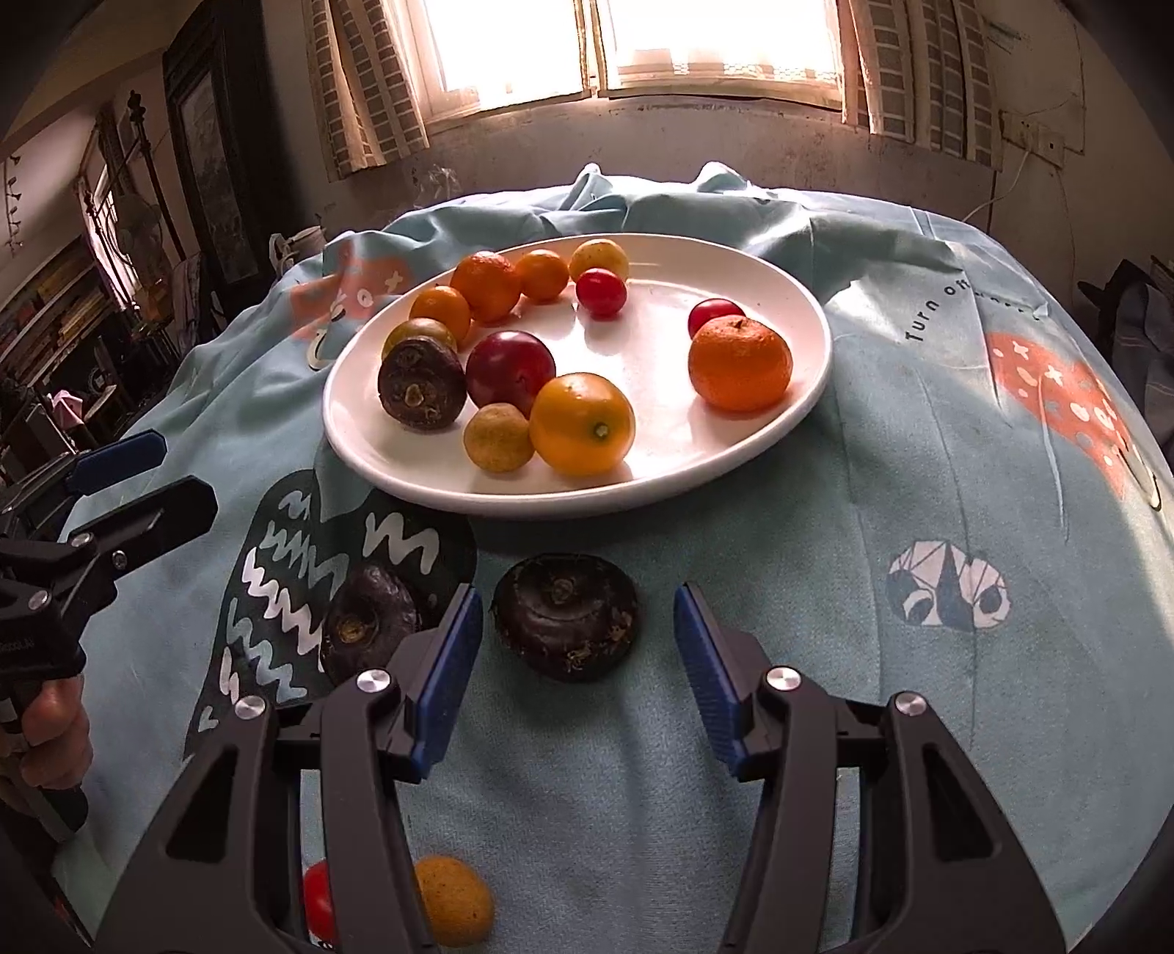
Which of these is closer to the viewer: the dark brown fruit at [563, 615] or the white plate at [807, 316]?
The dark brown fruit.
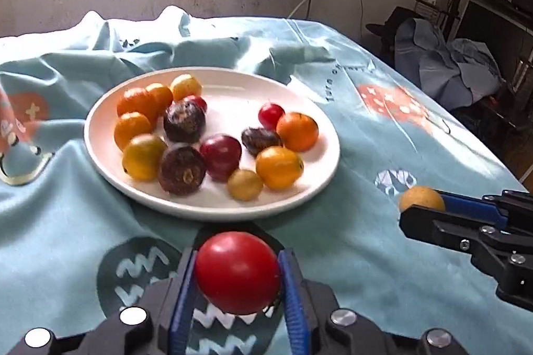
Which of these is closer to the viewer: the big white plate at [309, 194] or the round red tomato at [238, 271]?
The round red tomato.
